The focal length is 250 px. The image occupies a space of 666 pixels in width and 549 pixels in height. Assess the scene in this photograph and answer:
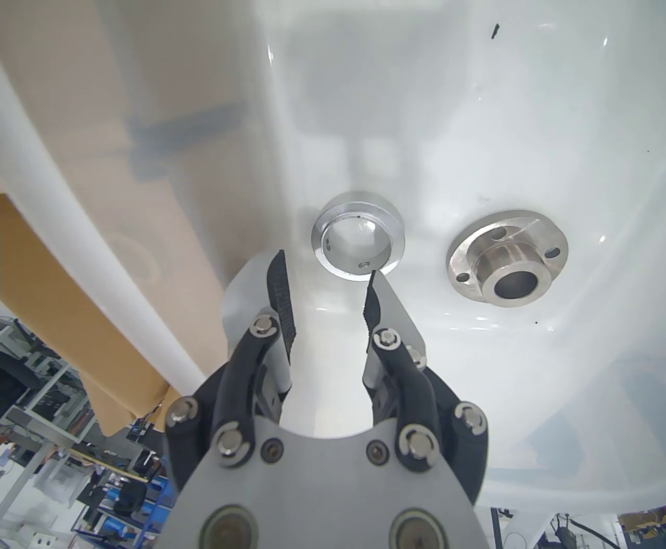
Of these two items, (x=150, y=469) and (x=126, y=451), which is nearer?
(x=126, y=451)

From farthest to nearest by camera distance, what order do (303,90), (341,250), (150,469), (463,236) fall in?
(150,469), (341,250), (463,236), (303,90)

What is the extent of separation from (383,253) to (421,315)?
0.060m

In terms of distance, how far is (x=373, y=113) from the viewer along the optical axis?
102 mm

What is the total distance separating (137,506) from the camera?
2.893m

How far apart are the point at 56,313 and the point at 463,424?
1.068 ft

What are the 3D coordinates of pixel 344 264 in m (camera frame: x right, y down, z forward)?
(0.011, -0.008, 0.147)

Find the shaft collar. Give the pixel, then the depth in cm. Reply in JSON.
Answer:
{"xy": [363, 204], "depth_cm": 12.4}

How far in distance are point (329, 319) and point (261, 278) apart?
3.85 inches

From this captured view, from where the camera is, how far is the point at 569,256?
12.4 centimetres

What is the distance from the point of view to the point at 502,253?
11.4 cm

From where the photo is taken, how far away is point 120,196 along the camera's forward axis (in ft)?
0.187

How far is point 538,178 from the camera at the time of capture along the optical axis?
0.105 m

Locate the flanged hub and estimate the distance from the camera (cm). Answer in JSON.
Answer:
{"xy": [469, 260], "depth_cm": 12.9}

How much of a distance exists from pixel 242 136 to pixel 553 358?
0.801ft

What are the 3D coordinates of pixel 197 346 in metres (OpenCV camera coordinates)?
(-0.045, 0.024, 0.087)

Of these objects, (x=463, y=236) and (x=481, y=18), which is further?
(x=463, y=236)

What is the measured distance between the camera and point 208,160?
87 mm

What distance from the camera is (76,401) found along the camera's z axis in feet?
9.976
